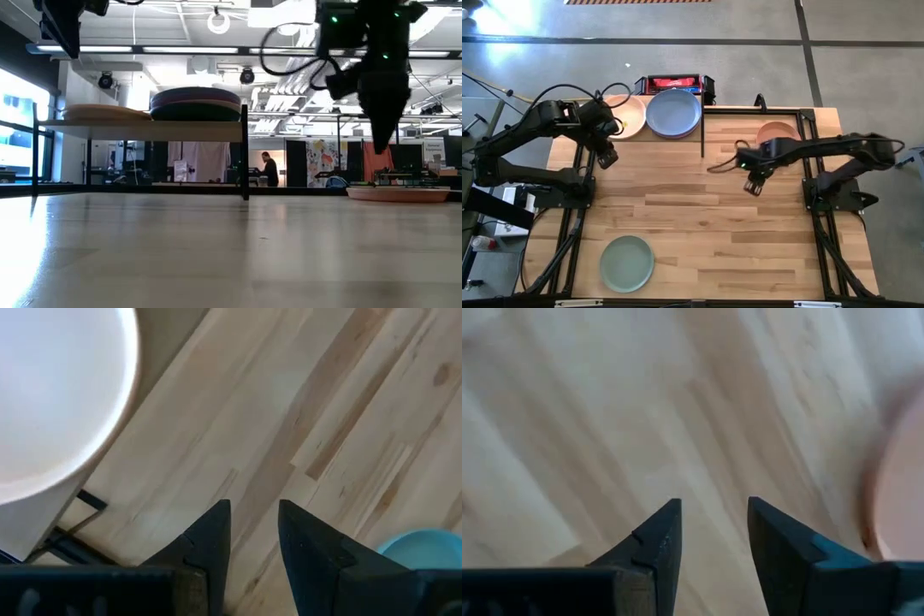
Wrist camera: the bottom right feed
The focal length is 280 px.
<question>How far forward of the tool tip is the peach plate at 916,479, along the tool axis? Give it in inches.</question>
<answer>3.4 inches</answer>
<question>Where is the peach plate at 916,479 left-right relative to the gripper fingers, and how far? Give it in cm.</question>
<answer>15.4 centimeters right</answer>
